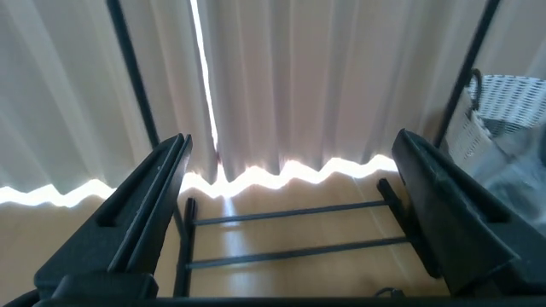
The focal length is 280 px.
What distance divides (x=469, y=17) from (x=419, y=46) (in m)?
0.159

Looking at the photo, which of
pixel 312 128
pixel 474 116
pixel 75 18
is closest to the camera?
pixel 474 116

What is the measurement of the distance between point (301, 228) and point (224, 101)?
19.13 inches

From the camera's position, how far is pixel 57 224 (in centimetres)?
97.9

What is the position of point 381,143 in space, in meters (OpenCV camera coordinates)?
(0.437, -0.029, 1.081)

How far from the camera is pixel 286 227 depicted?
0.925 metres

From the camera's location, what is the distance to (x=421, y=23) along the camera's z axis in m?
0.824

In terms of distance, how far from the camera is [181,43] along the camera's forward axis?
2.517 feet

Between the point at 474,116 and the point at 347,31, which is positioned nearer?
the point at 474,116

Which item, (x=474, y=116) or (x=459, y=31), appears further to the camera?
(x=459, y=31)

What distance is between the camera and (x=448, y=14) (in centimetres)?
81.3

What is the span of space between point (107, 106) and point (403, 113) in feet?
3.324

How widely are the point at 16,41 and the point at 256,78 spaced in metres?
0.664

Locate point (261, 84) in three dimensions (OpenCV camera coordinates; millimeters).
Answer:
(-27, -208, 870)

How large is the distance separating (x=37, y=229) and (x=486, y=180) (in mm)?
1318

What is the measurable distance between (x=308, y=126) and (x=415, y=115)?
40.5cm

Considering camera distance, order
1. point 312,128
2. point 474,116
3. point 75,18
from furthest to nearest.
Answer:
point 312,128 > point 75,18 > point 474,116

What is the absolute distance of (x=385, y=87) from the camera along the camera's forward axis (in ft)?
3.041

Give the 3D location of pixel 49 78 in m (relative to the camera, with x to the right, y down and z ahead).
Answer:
(-0.658, -0.215, 0.823)

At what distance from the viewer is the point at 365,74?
0.897 meters

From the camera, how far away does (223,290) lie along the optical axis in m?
0.775

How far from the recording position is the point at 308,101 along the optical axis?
92.7 cm
